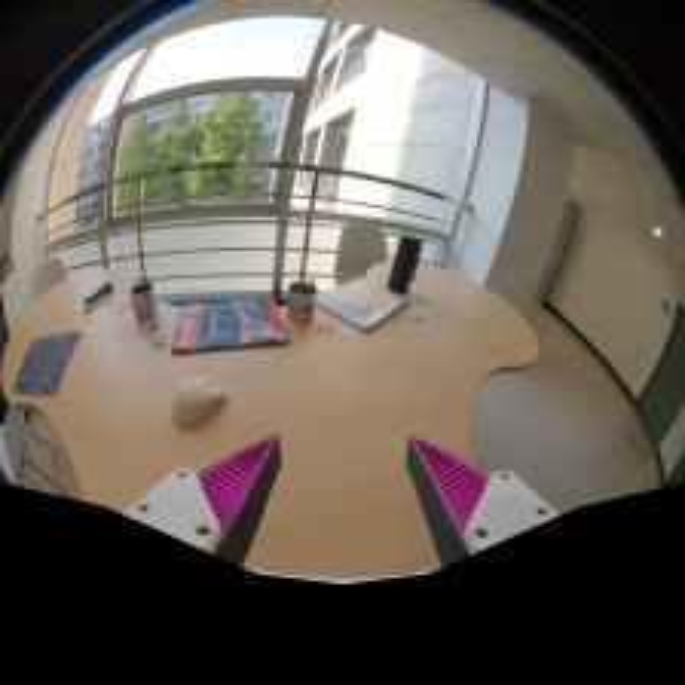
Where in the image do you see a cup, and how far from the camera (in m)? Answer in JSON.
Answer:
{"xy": [301, 301], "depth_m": 0.659}

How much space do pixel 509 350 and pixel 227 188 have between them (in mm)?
1918

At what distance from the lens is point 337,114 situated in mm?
1432

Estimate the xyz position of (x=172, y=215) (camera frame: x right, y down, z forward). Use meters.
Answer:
(-1.236, -0.915, 1.484)

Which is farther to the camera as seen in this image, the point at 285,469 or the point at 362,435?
the point at 362,435

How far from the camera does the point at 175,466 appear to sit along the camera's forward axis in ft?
1.04

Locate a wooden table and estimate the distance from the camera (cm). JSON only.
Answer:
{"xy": [353, 383], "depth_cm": 54.6}

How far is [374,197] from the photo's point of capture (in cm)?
186.7

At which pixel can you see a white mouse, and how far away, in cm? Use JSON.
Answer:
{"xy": [200, 399], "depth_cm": 39.8}

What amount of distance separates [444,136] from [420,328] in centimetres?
258.0

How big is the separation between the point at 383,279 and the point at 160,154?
1809 millimetres

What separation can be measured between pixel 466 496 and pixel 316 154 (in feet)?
6.81

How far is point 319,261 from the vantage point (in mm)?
2055

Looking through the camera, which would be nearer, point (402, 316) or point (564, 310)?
point (402, 316)

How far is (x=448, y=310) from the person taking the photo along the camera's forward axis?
0.93m

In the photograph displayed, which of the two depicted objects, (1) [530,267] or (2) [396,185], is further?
(1) [530,267]

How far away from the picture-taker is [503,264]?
1949 mm

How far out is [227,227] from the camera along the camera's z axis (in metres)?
1.70

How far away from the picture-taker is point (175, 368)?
1.562 ft

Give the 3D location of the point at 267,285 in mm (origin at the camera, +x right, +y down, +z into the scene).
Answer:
(-616, -456, 2103)

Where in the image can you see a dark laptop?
(47, 362)
